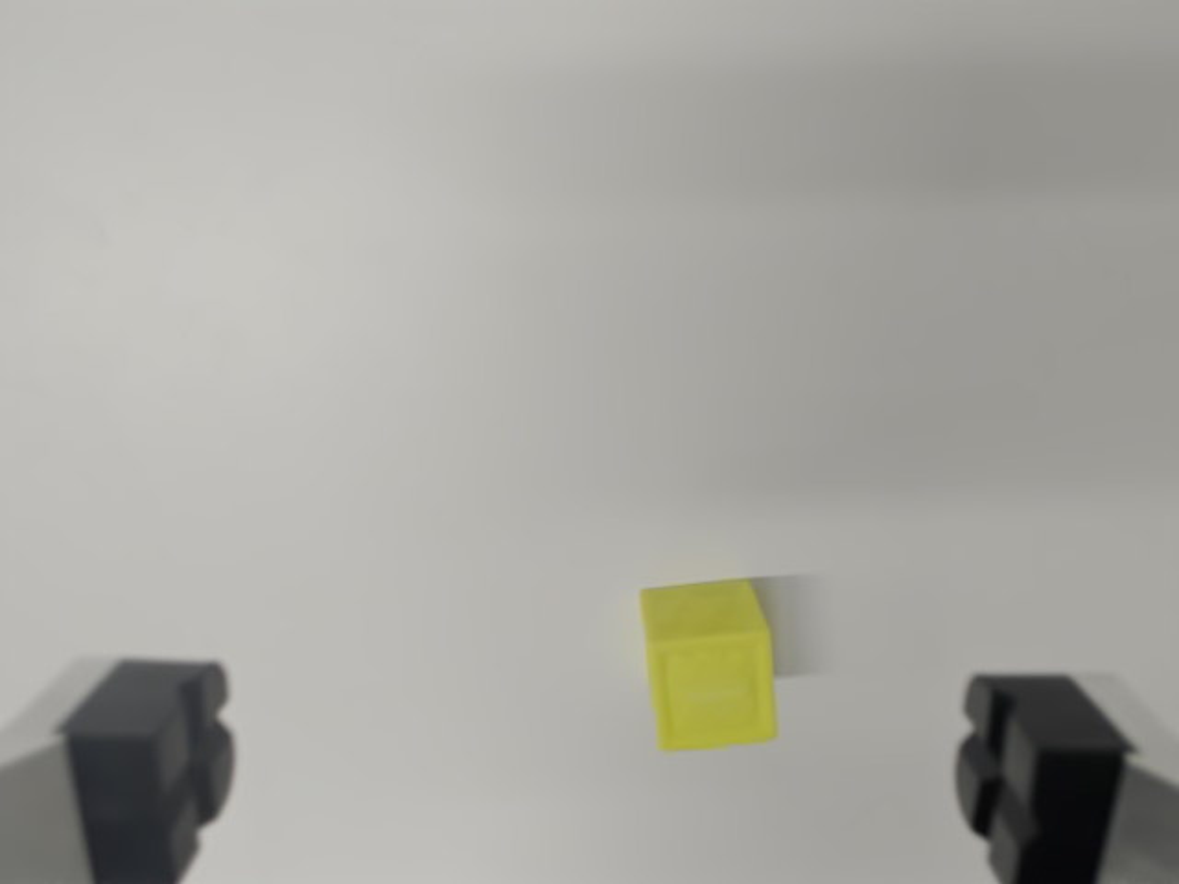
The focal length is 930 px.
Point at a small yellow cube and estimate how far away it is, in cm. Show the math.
Location: (706, 667)
Opposite edges: (702, 584), (721, 746)
Size in the image = sqrt((721 - 702)^2 + (746 - 584)^2) = 163 px
True size: about 7.4 cm
Distance from the camera = focal length * true size / size in the image = 930 * 7.4 / 163 = 42.2 cm
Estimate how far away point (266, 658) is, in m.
0.462
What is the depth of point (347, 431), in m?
0.431
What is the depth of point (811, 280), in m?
0.414
